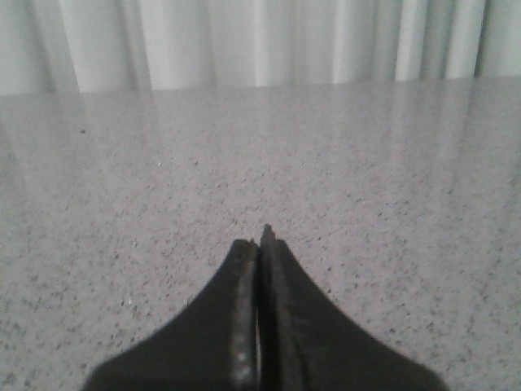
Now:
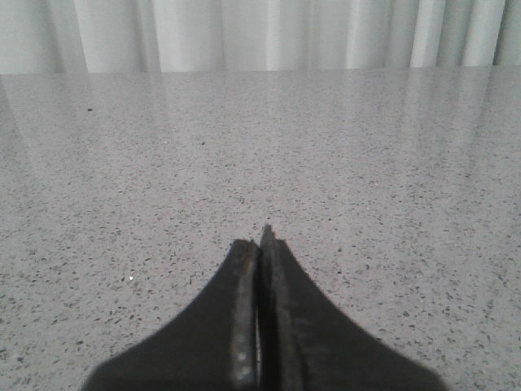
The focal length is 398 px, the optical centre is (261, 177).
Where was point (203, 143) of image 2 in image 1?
[196, 164]
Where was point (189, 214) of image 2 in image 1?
[184, 237]
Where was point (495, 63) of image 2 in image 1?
[476, 75]
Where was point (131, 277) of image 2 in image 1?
[130, 301]
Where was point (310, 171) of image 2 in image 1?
[300, 190]
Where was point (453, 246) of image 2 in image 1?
[435, 262]
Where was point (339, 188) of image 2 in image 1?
[328, 206]
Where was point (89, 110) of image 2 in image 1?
[83, 132]
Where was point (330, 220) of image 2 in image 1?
[320, 239]
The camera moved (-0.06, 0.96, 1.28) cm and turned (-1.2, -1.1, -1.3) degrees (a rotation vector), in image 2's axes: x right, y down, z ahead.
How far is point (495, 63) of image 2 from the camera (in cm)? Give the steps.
In image 1: (476, 75)
Lens distortion: small
Corrected for the turn = (476, 75) rotated by (1.2, 1.1, 1.3) degrees = (490, 70)
Disparity in y = 70 - 63 = 7 px, too small to triangulate
Estimated depth ~ 69.5 cm
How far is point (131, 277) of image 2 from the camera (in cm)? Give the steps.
In image 1: (130, 301)
Lens distortion: small
Corrected for the turn = (130, 301) rotated by (1.2, 1.1, 1.3) degrees = (137, 288)
Disparity in y = 288 - 277 = 11 px
Pixels from centre = 288 - 177 = 111 px
Depth = (focal length * move down - pixels from centre * move ahead) / disparity = (398 * 0.96 - 111 * 1.28) / 11 = (382.08 - 142.08) / 11 = 240 / 11 = 21.8 cm
